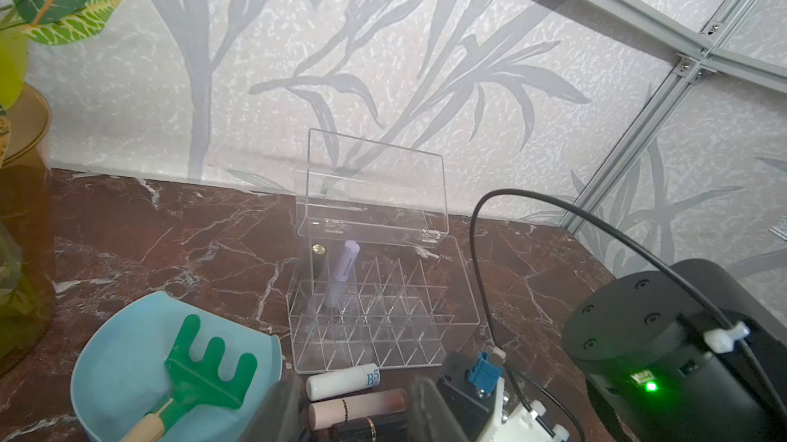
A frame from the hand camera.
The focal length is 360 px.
[request] To make the blue dustpan seen at (x=120, y=375)'s bounding box enclose the lilac lipstick seen at (x=342, y=270) as well, do you extend it on the left or right side?
[reply] right
[request] To keep a tool well away from the lilac lipstick seen at (x=342, y=270), on which side of the green rake seen at (x=209, y=368) should it wait, left or right in the image?
[reply] left
[request] Swinging the camera to the right, is the blue dustpan seen at (x=120, y=375) lost from view later or earlier than the middle of the current shot?
[reply] earlier
[request] If a vertical line through the gripper splits the frame and I delete the piece holding the green rake seen at (x=209, y=368), is it the right or left piece that gets deleted?
[reply] left
